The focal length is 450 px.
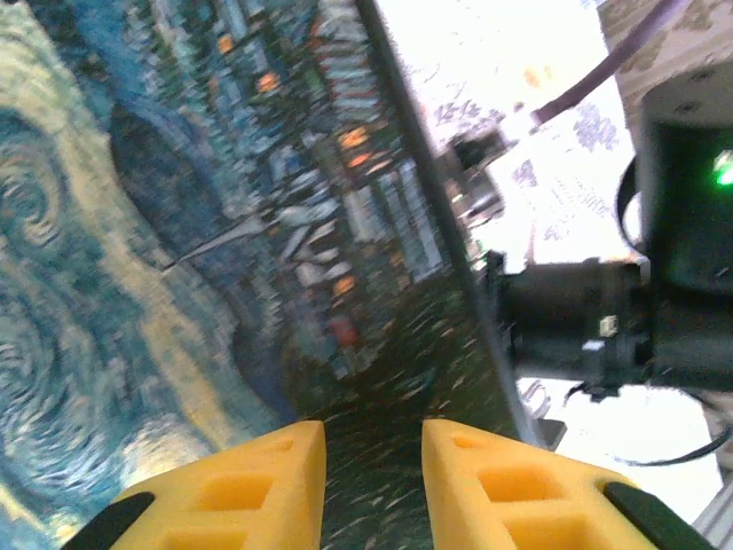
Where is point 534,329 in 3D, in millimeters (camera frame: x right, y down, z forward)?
(72, 24, 195)

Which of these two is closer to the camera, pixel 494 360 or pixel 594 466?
pixel 594 466

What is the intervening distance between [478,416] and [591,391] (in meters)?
0.126

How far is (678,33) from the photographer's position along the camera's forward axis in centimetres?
60.2

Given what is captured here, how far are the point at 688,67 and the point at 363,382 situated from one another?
72.5 cm

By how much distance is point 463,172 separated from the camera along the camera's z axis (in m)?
0.216

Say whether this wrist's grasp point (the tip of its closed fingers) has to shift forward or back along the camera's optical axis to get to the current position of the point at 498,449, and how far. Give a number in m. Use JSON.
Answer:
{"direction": "back", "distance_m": 0.019}

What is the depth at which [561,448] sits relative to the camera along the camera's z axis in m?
0.399

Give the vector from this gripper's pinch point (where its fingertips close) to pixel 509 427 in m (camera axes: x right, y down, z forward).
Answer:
(0.029, 0.000, 0.005)

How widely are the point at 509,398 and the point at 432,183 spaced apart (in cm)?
5.0

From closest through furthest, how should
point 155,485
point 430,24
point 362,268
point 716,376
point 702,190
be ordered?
point 155,485 → point 362,268 → point 702,190 → point 716,376 → point 430,24

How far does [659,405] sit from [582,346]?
0.431 m

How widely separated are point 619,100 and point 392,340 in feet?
2.197

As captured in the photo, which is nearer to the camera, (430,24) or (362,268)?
(362,268)

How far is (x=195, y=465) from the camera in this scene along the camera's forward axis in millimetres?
71

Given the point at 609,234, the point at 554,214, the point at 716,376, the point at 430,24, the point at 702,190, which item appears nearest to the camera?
the point at 702,190

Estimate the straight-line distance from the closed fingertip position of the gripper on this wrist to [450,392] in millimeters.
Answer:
19

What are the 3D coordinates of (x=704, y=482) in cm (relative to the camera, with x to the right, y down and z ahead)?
(41.2, 25.5, 54.4)

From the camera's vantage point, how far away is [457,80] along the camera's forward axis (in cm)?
41.3

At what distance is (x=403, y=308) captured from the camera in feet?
0.312

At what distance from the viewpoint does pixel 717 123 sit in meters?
0.122

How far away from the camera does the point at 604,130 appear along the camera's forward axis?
0.570 m

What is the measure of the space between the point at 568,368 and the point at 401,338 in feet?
0.421

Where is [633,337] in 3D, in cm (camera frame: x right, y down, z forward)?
(10.6, 2.5, 17.8)

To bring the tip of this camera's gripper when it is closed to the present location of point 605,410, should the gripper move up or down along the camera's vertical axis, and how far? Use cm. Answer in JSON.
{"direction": "down", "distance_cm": 10.3}

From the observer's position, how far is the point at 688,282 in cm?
15.5
